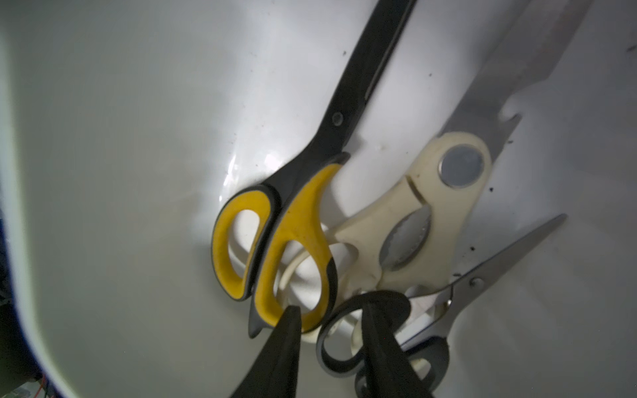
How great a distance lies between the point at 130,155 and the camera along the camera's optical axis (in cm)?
8.5

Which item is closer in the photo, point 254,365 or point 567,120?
point 254,365

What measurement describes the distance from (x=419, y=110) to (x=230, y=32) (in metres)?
0.082

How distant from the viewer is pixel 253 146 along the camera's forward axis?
0.107 meters

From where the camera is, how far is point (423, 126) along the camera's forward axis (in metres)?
0.097

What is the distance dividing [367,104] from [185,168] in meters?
0.086

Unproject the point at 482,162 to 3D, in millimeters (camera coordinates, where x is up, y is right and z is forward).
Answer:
(13, 64, 88)

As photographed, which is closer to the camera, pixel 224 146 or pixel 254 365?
pixel 254 365

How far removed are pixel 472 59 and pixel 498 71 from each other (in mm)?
11

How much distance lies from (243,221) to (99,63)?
78 mm

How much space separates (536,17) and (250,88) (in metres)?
0.112

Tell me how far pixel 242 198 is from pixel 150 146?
0.041m

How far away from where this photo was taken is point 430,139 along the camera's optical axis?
0.097 meters

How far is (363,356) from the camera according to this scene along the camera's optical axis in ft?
0.227

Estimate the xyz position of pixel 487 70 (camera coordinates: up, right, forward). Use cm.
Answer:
(4.6, 6.6, 8.7)

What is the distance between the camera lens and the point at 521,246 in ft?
0.307

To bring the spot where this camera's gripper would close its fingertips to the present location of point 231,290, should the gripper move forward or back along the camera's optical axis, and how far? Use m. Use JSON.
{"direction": "forward", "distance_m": 0.021}

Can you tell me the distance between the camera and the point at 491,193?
10.0 centimetres

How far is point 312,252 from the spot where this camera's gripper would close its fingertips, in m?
0.028

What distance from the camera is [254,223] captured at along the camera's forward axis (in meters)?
0.122

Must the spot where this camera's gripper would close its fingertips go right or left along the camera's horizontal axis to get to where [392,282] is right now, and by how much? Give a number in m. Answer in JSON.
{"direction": "right", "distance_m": 0.034}

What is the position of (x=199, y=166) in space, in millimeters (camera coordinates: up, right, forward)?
(14, -56, 105)

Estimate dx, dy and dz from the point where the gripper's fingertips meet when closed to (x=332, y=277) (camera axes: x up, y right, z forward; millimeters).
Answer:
(17, 6, 6)

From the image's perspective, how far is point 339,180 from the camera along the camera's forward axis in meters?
0.109
